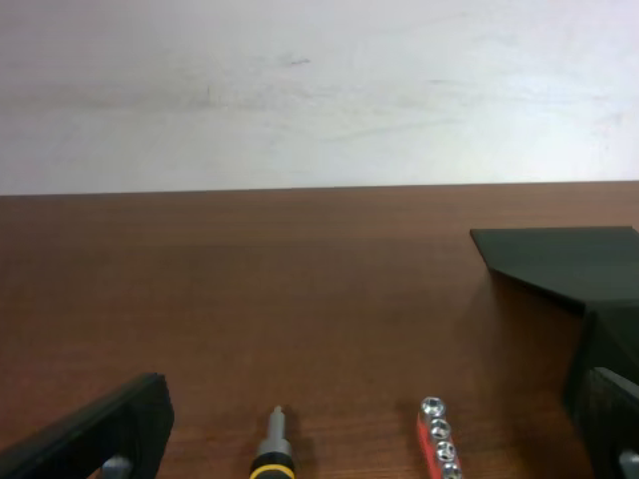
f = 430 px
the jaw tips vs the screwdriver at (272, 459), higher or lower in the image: higher
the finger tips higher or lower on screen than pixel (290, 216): lower
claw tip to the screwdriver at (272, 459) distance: 0.180 m
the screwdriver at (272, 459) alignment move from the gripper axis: left: 0.058 m and down: 0.143 m
